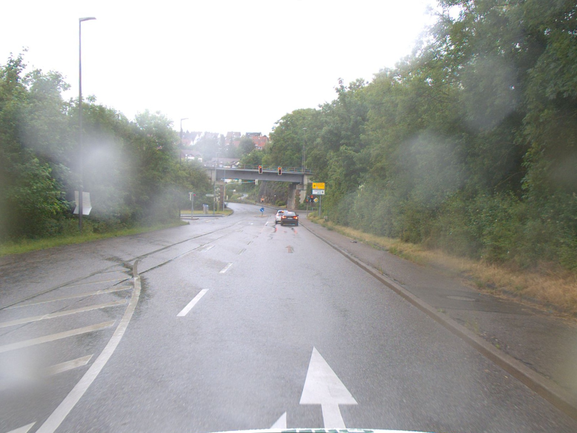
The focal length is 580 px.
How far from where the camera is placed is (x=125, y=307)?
9.09m

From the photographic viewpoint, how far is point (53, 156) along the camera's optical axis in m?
24.6

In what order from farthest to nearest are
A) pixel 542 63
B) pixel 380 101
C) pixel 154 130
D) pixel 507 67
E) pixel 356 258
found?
1. pixel 154 130
2. pixel 380 101
3. pixel 356 258
4. pixel 507 67
5. pixel 542 63

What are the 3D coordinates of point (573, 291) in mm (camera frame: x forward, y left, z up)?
(9761, -4810, -1199)

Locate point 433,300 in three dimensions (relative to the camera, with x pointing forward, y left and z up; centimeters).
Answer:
(953, -238, -132)

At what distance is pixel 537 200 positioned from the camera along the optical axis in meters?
14.0

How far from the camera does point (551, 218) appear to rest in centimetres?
1205

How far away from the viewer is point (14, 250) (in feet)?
62.5

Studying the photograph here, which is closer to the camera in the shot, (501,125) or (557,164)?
(557,164)

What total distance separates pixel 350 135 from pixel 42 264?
117 feet

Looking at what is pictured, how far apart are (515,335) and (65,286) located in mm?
8354

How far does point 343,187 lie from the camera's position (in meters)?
51.6

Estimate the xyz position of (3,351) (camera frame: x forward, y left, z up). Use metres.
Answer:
(6.16, 2.99, -1.35)

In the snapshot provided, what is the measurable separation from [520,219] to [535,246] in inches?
63.1

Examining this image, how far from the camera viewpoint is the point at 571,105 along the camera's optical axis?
12.7m

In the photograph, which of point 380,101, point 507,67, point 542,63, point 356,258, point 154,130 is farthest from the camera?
point 154,130

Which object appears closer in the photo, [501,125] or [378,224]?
[501,125]

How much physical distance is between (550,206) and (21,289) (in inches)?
417

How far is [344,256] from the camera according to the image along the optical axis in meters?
19.6

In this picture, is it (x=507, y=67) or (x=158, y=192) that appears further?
(x=158, y=192)

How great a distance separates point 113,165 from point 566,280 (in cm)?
3174

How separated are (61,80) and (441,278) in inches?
864

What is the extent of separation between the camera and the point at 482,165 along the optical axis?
17.4 metres
